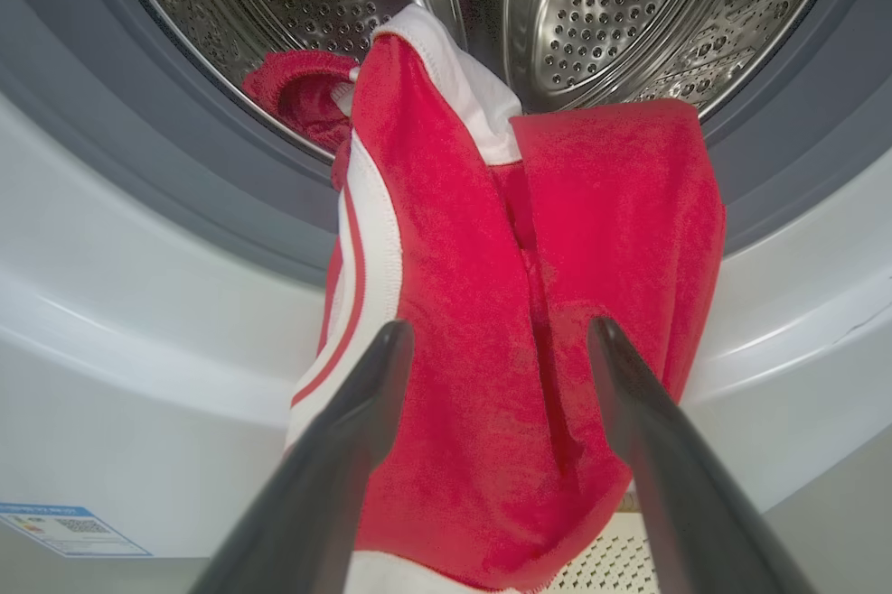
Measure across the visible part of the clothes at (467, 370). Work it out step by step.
True size ≈ 22.0 cm
Endpoints: (404, 558), (555, 113)
Size in the image = √((555 − 404)² + (558 − 113)²) = 470 px
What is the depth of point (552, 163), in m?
0.18
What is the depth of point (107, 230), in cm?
15.4
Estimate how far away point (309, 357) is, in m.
0.21
